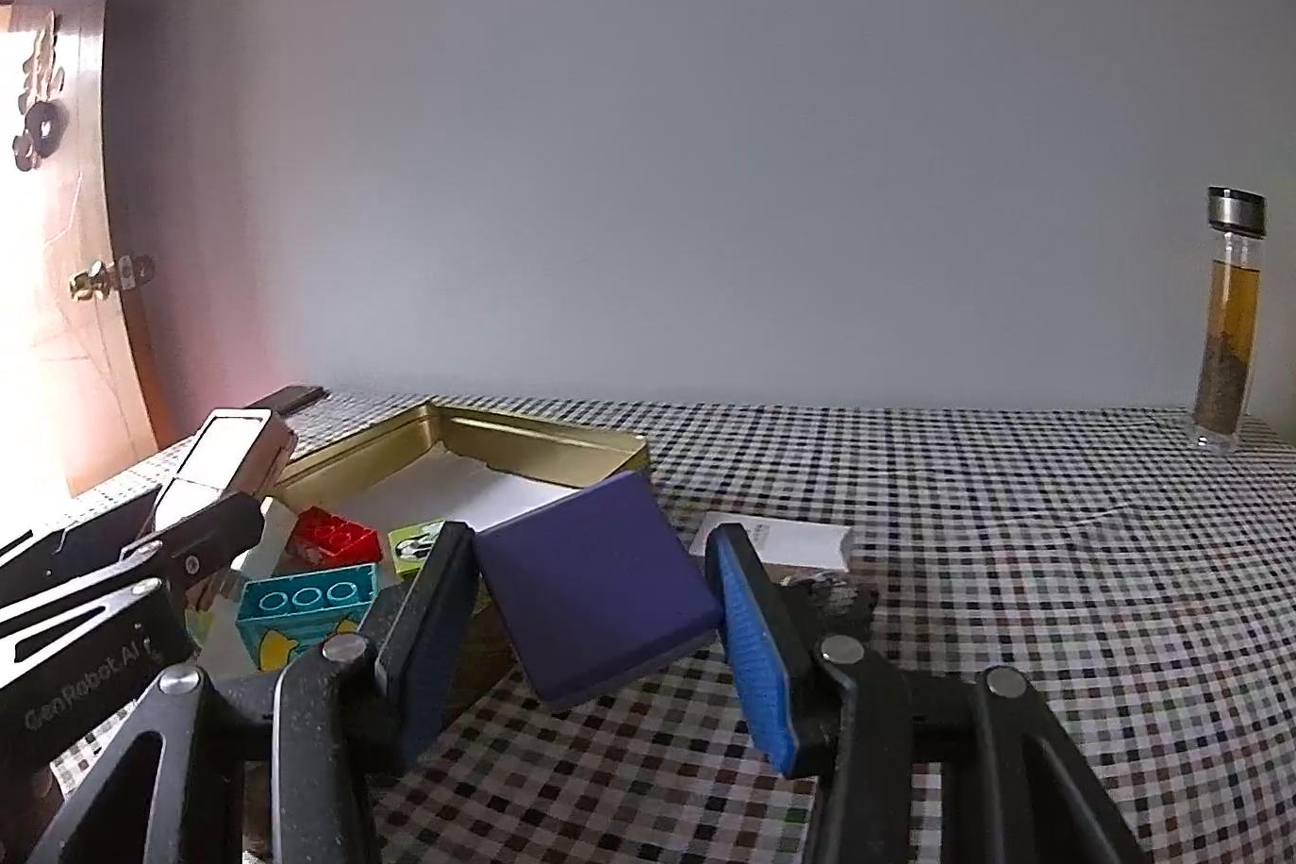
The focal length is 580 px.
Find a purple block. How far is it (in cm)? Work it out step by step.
Pixel: (594, 586)
Endpoints: (506, 628), (686, 551)
Span in the image = sqrt((686 - 506)^2 + (628 - 551)^2) = 196 px
True span ≈ 3.6 cm
Depth = focal length * true span / span in the image = 580 * 3.6 / 196 = 10.7 cm
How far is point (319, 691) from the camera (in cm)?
6.3
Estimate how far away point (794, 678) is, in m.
0.07
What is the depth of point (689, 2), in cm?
40.8
